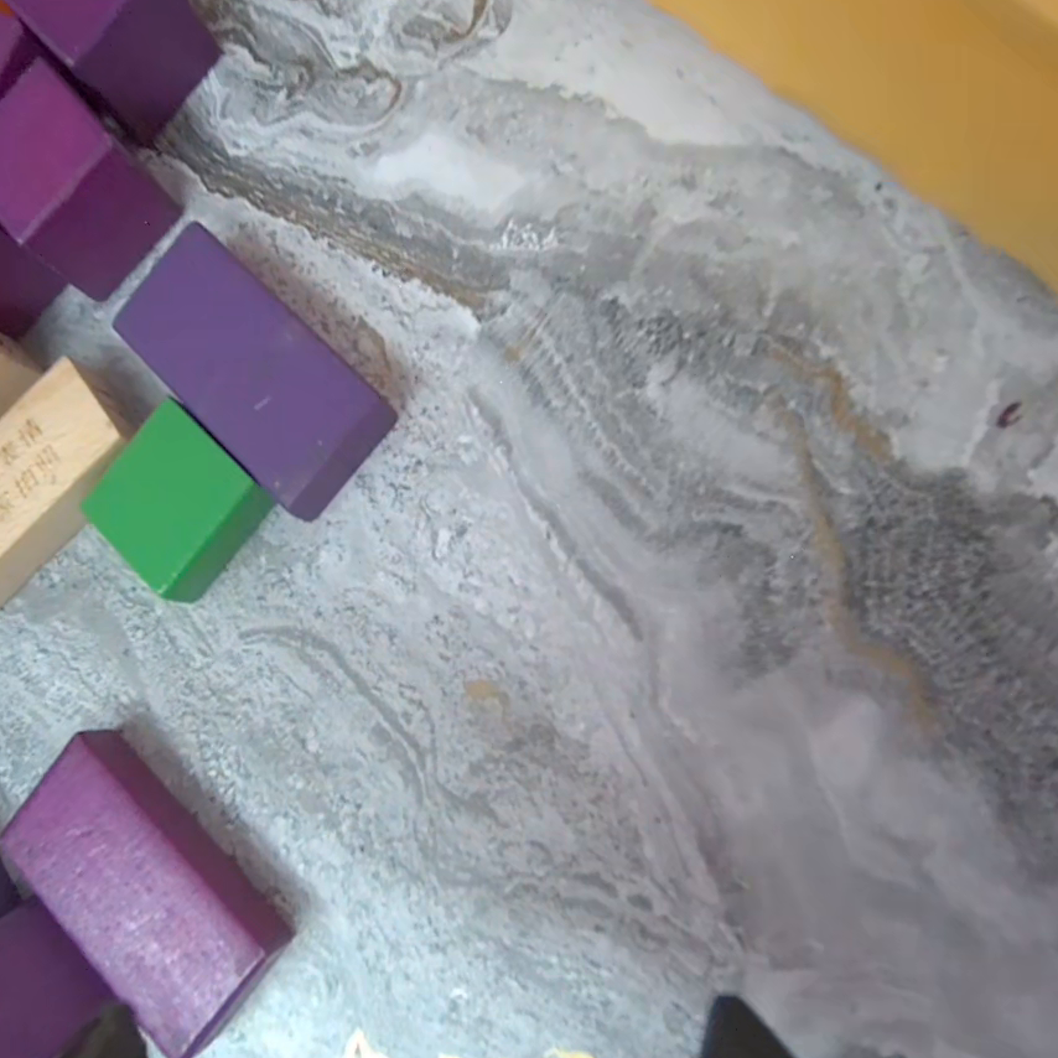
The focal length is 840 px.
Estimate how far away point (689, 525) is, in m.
0.163
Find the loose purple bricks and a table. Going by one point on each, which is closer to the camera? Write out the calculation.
Loose purple bricks: pixel (39, 141), depth ≈ 17.8 cm
Table: pixel (888, 618), depth ≈ 15.2 cm
Comparison: 15.2 < 17.8
Answer: table
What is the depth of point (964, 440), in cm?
15.3
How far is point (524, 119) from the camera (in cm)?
18.2
